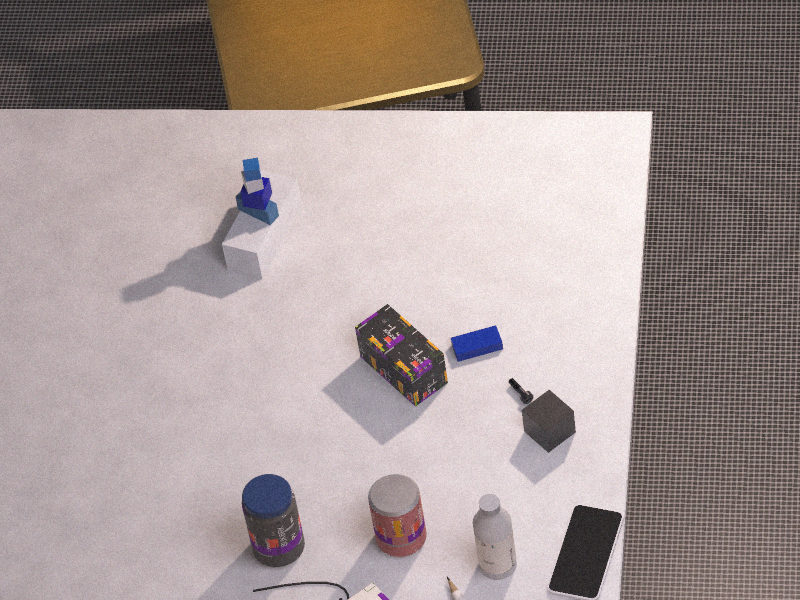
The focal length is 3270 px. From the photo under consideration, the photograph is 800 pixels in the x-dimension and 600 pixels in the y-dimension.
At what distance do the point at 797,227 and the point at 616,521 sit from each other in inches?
50.55

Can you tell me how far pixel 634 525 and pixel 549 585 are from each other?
84.5cm

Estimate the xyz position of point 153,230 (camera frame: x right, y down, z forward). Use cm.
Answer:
(-38.9, -11.0, 515.7)

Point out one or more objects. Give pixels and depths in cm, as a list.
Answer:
- bolt (521, 391): 486.6 cm

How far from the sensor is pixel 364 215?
5.132 m

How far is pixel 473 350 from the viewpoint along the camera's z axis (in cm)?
492.0

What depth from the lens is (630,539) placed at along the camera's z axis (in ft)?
17.910

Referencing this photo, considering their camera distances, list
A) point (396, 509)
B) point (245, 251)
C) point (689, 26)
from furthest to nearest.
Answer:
point (689, 26) → point (245, 251) → point (396, 509)

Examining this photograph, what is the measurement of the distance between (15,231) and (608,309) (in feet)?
3.150

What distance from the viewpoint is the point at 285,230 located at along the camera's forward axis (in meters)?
5.117

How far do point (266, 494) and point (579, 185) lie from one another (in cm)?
81.3

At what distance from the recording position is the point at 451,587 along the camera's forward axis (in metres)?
4.663

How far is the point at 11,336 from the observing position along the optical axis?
5051 mm

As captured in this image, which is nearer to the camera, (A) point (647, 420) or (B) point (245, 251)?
(B) point (245, 251)

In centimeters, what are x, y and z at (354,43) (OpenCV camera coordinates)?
(-7.8, -43.9, 560.3)

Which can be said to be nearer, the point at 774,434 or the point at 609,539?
the point at 609,539

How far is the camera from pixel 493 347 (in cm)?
492.7

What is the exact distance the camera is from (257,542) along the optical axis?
15.375 feet
